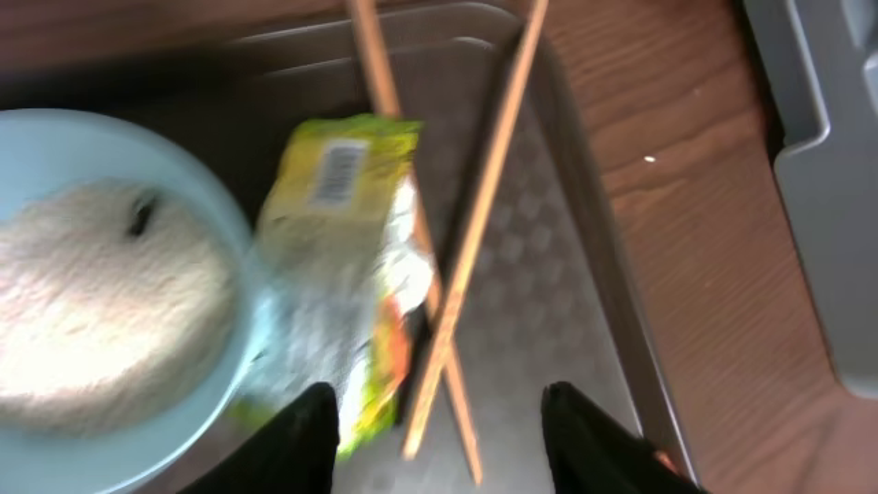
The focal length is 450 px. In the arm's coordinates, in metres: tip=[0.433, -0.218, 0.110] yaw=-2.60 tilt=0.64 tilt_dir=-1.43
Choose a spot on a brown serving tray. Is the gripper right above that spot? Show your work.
Brown serving tray: pixel (553, 328)
Going straight down, the gripper lands at: (384, 361)
Gap right in the picture ≈ 0.094 m
Gap up in the picture ≈ 0.009 m
Picture right, in the arm's axes = (cos(yaw), sin(yaw)) = (cos(-2.60), sin(-2.60)) = (-0.857, -0.516)
Picture up, in the arm's axes = (-sin(yaw), cos(yaw)) = (0.516, -0.857)
Move = gap right * picture right + gap up * picture up = 0.094 * (-0.857, -0.516) + 0.009 * (0.516, -0.857) = (-0.076, -0.056) m
Goal = tip + move = (0.433, -0.218) + (-0.076, -0.056) = (0.357, -0.274) m
Distance to move = sqrt((-0.076)^2 + (-0.056)^2) = 0.094 m
Lined up (within 0.02 m)? 0.094 >= 0.02, so no
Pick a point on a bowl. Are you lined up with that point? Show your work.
Bowl: pixel (65, 148)
Going straight down, the gripper lands at: (384, 361)
Gap right in the picture ≈ -0.112 m
Gap up in the picture ≈ 0.072 m
Picture right, in the arm's axes = (cos(yaw), sin(yaw)) = (cos(-2.60), sin(-2.60)) = (-0.857, -0.516)
Picture up, in the arm's axes = (-sin(yaw), cos(yaw)) = (0.516, -0.857)
Move = gap right * picture right + gap up * picture up = -0.112 * (-0.857, -0.516) + 0.072 * (0.516, -0.857) = (0.133, -0.004) m
Goal = tip + move = (0.433, -0.218) + (0.133, -0.004) = (0.566, -0.222) m
Distance to move = sqrt(0.133^2 + (-0.004)^2) = 0.133 m
Lined up (within 0.02 m)? 0.133 >= 0.02, so no
